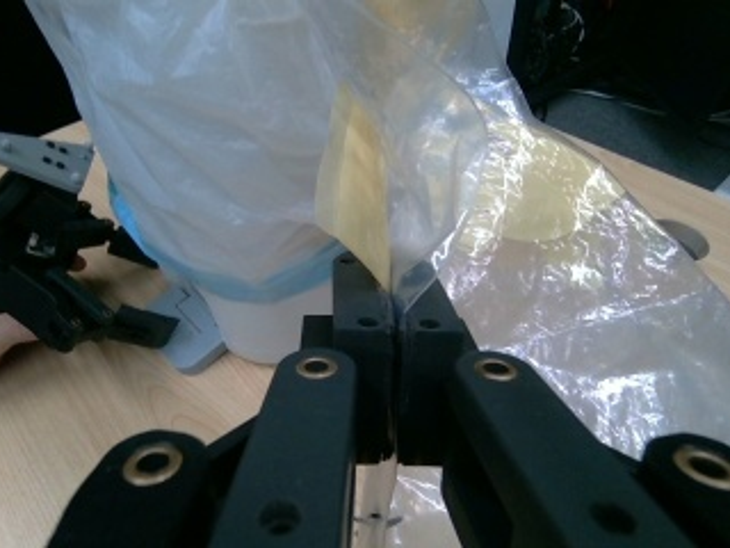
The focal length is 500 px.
<question>Give the depth of the bin @ <197, 147> relative to the camera. Roughly is fine.</question>
<answer>Approximately 18 centimetres</answer>
<question>what depth is the point at <37, 377> at
Roughly is fine.</question>
<answer>Approximately 32 centimetres</answer>
<question>Depth reading at the point at <477, 368>? Roughly is fine.</question>
<answer>Approximately 8 centimetres</answer>
